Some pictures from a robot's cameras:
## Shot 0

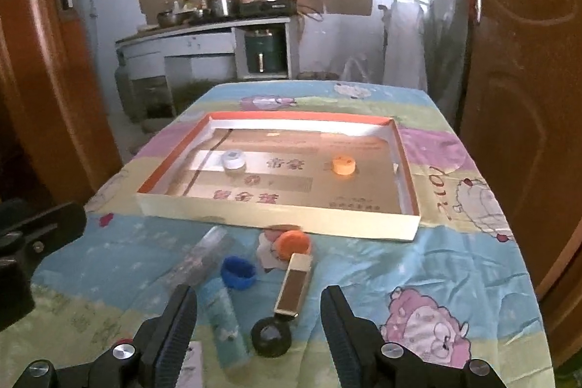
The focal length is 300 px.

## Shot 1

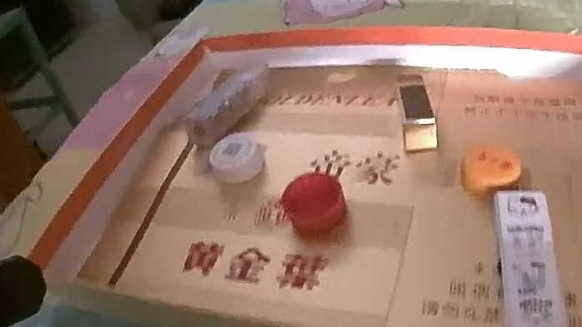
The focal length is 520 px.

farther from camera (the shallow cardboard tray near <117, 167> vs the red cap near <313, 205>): The shallow cardboard tray.
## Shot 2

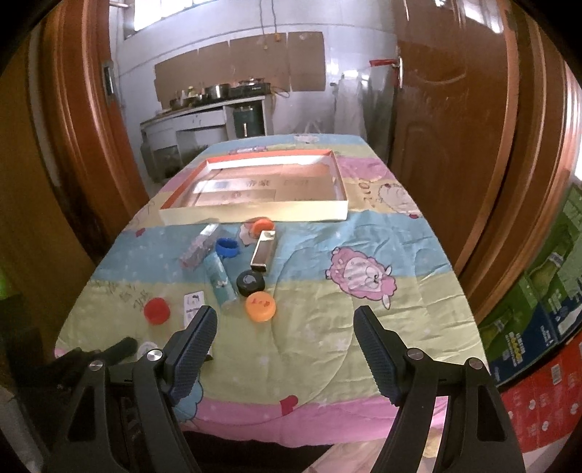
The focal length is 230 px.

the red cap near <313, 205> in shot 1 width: 3.0 cm.
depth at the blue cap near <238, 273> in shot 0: 26.0 cm.
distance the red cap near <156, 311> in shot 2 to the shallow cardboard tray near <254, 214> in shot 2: 18.8 cm.
